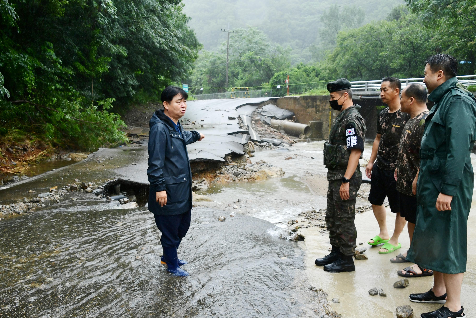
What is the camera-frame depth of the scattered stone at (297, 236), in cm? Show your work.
Opposite edges: (289, 237), (304, 237)
Real size across the line of sight: about 19.2 cm
Apparent size = 304 - 289 = 15 px
Focal length: about 340 px
Distance from the camera = focal length * real size / apparent size = 340 * 19.2 / 15 = 435.2 cm
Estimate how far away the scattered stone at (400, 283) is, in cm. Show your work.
Opposite edges: (394, 287), (408, 280)
Real size across the line of sight: about 14.0 cm
Apparent size = sqrt((408 - 394)^2 + (287 - 280)^2) = 16 px
Distance from the camera = focal length * real size / apparent size = 340 * 14.0 / 16 = 297.5 cm
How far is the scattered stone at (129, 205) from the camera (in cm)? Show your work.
Opposite edges: (120, 206), (138, 205)
Real size across the line of sight: about 30.5 cm
Apparent size = sqrt((138 - 120)^2 + (206 - 205)^2) = 18 px
Distance from the camera = focal length * real size / apparent size = 340 * 30.5 / 18 = 576.1 cm
